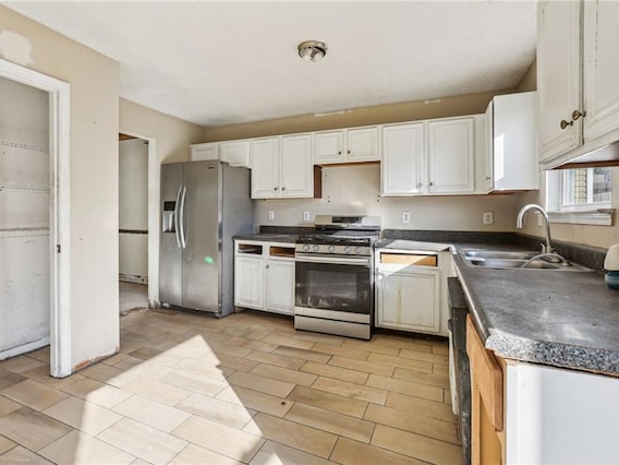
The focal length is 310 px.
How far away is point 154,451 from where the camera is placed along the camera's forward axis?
155 centimetres

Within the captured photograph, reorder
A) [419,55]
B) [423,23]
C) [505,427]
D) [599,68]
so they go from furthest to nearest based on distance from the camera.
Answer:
[419,55], [423,23], [599,68], [505,427]

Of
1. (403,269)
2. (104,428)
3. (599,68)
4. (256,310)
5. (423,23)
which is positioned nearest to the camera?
(599,68)

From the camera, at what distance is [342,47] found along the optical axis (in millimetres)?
2360

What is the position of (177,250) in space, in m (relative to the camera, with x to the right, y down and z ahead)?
(-1.59, 0.22, 3.74)

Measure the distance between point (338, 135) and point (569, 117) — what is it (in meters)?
2.56

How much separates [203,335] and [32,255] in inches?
65.5

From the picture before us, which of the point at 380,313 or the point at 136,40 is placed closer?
the point at 136,40

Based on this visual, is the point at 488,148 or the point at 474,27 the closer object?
the point at 474,27

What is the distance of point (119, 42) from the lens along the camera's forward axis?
90.4 inches

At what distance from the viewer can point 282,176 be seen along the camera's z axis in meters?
3.78

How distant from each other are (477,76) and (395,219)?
1.54 m

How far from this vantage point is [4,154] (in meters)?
2.57

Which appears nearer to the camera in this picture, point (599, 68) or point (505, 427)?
point (505, 427)

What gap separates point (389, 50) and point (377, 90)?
2.47 feet

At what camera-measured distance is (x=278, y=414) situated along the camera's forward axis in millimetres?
1853

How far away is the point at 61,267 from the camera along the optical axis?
7.34 ft

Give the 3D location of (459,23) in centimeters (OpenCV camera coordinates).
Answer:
(98, -137, 208)

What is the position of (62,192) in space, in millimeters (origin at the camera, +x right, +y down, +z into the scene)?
(-1768, -284, 2222)

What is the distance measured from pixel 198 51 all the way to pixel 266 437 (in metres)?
2.68

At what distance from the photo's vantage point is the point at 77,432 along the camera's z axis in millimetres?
1671

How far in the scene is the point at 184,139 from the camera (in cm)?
421

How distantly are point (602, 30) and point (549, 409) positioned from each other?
1.00 metres
